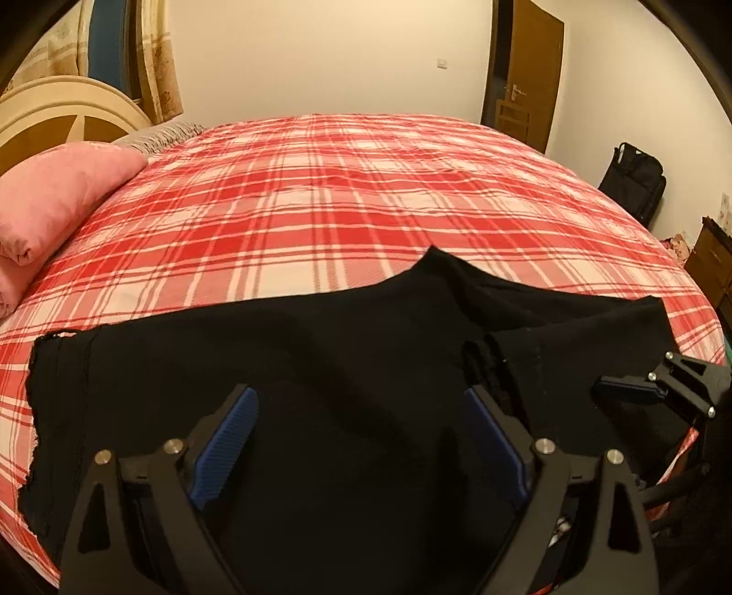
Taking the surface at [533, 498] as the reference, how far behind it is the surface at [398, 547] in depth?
44 millimeters
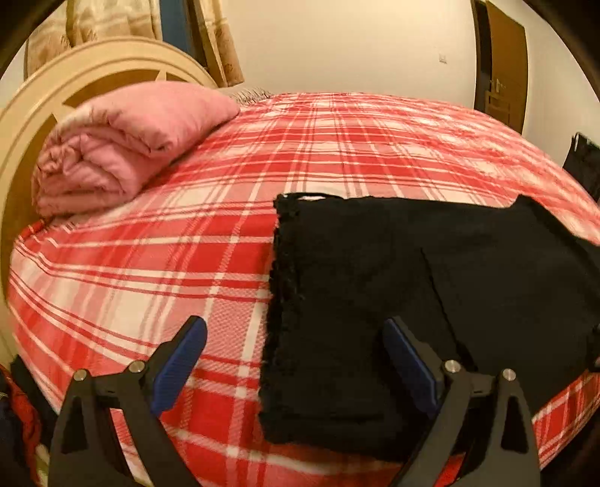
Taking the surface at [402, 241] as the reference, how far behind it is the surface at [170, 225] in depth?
91 millimeters
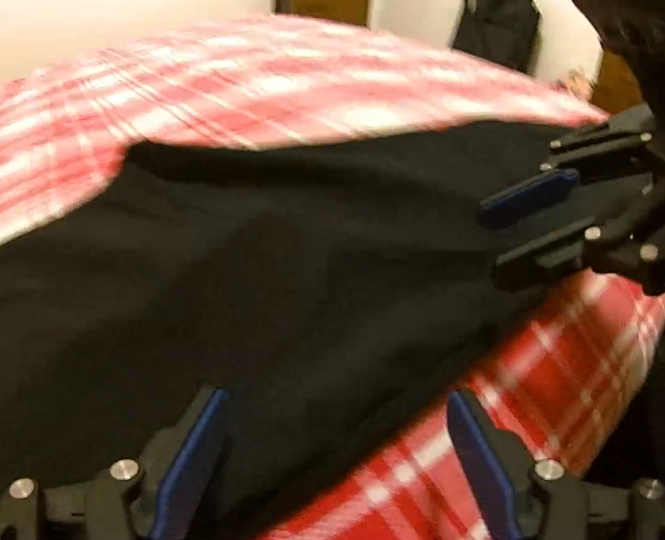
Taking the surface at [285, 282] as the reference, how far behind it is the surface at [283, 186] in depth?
54 millimeters
